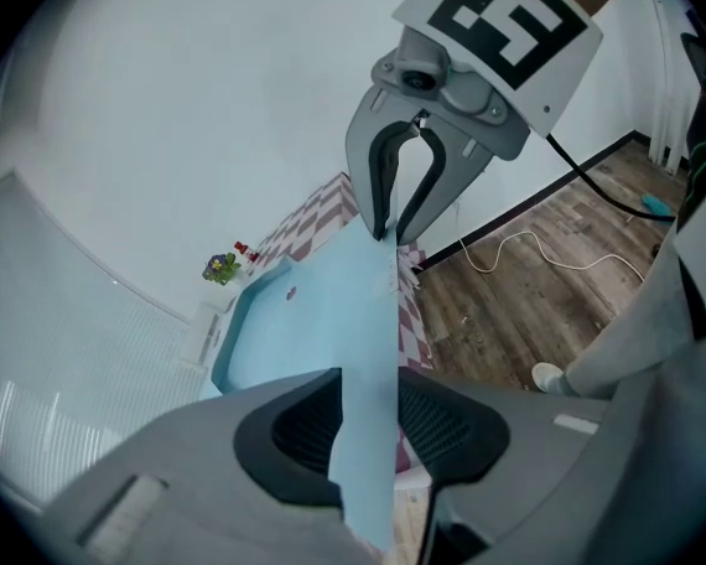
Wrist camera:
Say whether the spot at pixel (429, 123) sits closer to the lens than the spot at pixel (224, 191) does. yes
Say whether the spot at pixel (479, 243) sits closer to the lens than the spot at pixel (204, 183) does. no
Say whether the spot at pixel (533, 314) sits closer to the lens than the spot at pixel (200, 314) does. yes
how far is the spot at pixel (204, 183) from the spot at pixel (533, 314) in real life approx. 1526 mm
Camera-to-spot at pixel (444, 336) range? approx. 855 mm
What's the distance between the spot at pixel (200, 314) and the spot at pixel (479, 243)? approx. 1651 mm
